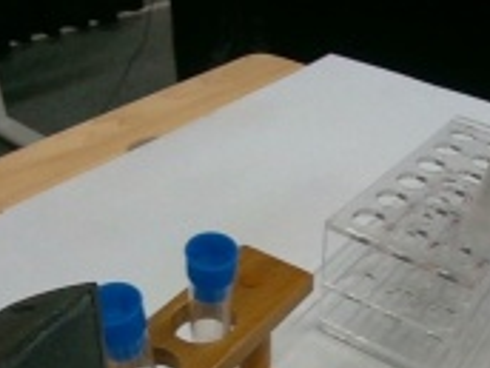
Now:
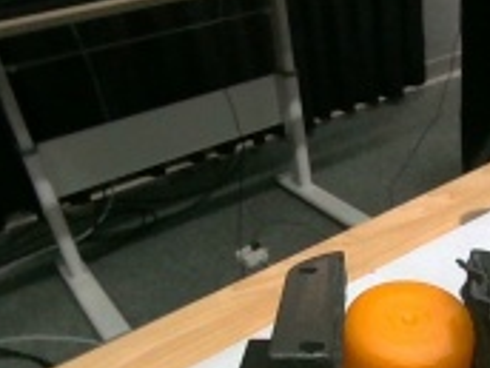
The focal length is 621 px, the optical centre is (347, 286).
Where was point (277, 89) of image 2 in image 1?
out of view
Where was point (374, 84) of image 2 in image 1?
[82, 5]
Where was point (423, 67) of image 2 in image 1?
out of view
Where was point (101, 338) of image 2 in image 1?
out of view
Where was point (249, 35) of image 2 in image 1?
out of view
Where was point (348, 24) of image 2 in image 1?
out of view
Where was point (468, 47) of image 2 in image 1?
out of view
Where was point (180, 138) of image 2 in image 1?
out of view
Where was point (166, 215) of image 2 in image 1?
out of view
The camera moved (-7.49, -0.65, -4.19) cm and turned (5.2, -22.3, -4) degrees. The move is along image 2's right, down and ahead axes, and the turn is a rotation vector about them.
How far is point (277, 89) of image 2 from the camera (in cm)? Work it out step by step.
Same point in image 1: out of view, so can't triangulate
Depth by eye ≈ 186.5 cm
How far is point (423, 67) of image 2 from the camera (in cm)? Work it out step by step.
Same point in image 1: out of view, so can't triangulate
Depth by eye ≈ 274.7 cm
